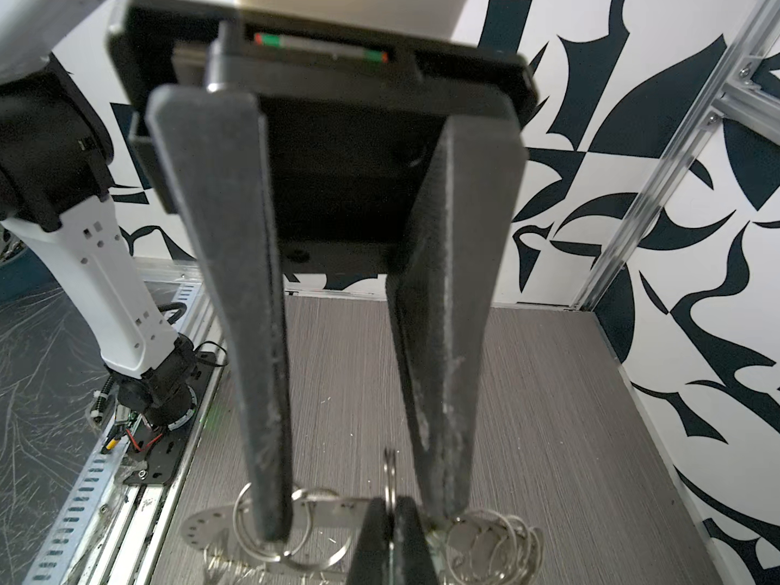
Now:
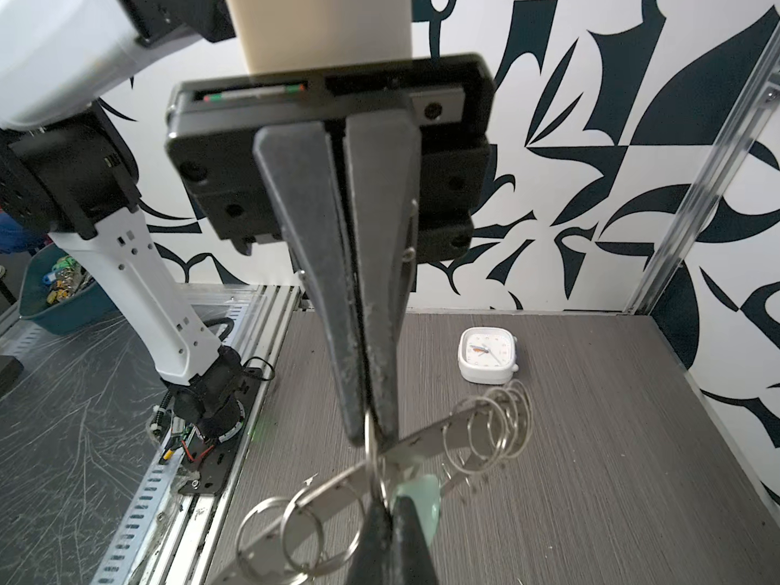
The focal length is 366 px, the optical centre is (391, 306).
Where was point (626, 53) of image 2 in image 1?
[591, 62]
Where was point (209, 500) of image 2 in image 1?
[158, 491]
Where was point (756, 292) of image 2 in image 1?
[684, 298]
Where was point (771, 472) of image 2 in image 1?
[682, 457]
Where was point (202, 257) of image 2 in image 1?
[149, 229]
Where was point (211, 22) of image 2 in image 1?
moved
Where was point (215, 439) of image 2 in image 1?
[163, 427]
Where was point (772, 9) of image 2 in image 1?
[720, 38]
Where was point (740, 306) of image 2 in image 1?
[669, 310]
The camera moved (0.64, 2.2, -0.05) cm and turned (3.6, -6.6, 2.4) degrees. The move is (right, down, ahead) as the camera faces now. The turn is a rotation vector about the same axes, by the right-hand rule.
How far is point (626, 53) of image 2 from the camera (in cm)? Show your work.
Match in image 1: (591, 62)
Lens distortion: small, but non-square pixels can throw off triangulation
Depth by eye ≈ 50.8 cm
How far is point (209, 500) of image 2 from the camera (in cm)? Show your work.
Match in image 1: (158, 491)
Lens distortion: small, but non-square pixels can throw off triangulation
Depth by eye ≈ 49.0 cm
